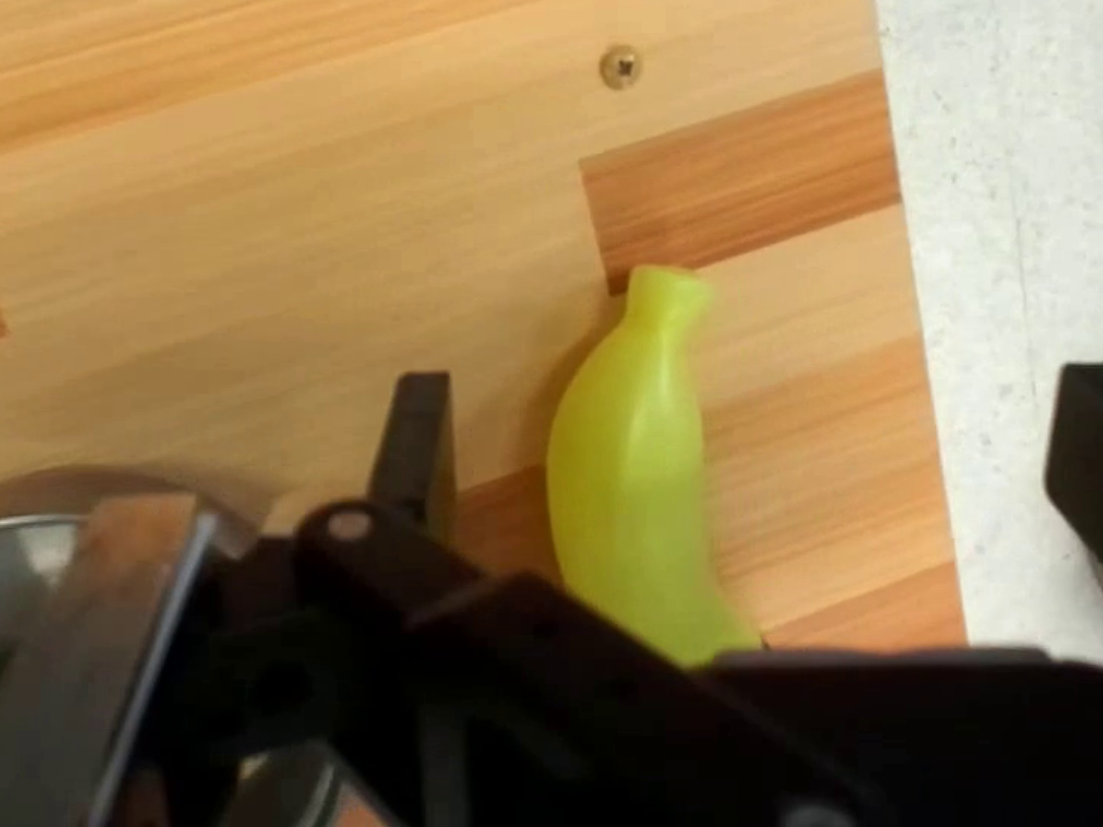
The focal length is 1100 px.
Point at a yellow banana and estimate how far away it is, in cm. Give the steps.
Pixel: (633, 480)
Endpoints: (546, 483), (706, 460)
Span in pixels = √((706 - 546)² + (483 - 460)²) = 162 px
Physical span ≈ 3.4 cm
Depth = focal length · physical span / span in pixels = 1100 · 3.4 / 162 = 23.1 cm
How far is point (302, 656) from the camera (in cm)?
10.1
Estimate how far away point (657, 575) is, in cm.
23.0
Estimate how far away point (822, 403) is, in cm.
24.5
